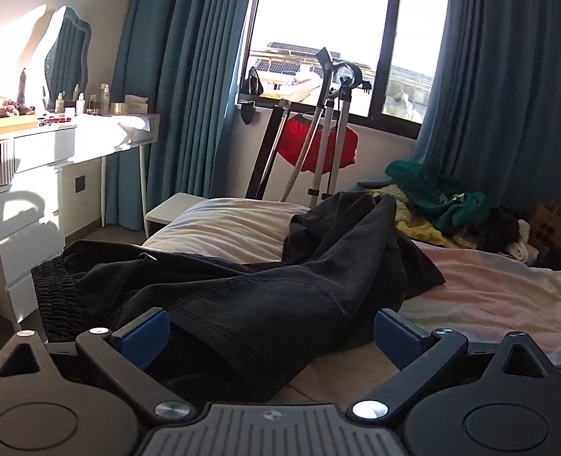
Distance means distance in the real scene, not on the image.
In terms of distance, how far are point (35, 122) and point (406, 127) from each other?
6.255ft

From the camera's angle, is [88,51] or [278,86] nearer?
[88,51]

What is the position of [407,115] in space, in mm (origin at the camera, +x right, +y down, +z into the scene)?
(789, -699, 1908)

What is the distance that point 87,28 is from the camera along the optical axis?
1.32 metres

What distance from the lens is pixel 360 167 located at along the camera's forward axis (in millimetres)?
1980

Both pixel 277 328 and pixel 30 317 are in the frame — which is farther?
pixel 30 317

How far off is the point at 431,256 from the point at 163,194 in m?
1.68

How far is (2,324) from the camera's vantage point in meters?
1.00

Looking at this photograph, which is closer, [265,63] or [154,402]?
[154,402]

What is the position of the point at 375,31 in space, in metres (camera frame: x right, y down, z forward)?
(0.600, -1.223, 1.787)

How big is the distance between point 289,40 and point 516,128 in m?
1.52

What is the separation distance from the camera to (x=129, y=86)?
1.83 m

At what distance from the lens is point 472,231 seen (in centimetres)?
148.2

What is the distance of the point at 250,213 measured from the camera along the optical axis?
76.9cm

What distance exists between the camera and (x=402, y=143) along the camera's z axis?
6.226 ft

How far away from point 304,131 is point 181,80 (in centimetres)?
87.3

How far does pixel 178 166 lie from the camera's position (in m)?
1.98

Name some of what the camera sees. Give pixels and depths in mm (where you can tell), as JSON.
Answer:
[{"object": "garment steamer stand", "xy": [328, 133]}, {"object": "bed", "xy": [495, 301], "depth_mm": 654}, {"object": "paper bag", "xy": [552, 224], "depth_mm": 1522}, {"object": "white dresser", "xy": [11, 206], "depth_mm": 859}]
